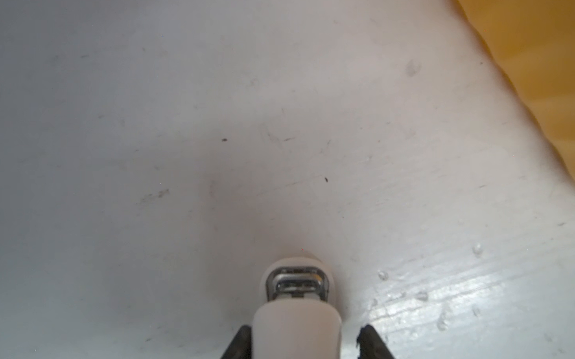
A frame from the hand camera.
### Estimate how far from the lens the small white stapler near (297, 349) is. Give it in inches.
Approx. 2.7 in

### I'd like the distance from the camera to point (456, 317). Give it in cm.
Approx. 10.0 cm

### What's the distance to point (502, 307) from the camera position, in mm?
Approx. 98 mm

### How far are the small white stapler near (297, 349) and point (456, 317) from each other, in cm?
Approx. 7.3 cm

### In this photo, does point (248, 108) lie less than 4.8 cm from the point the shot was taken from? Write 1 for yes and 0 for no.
0

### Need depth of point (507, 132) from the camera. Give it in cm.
Approx. 9.1 cm

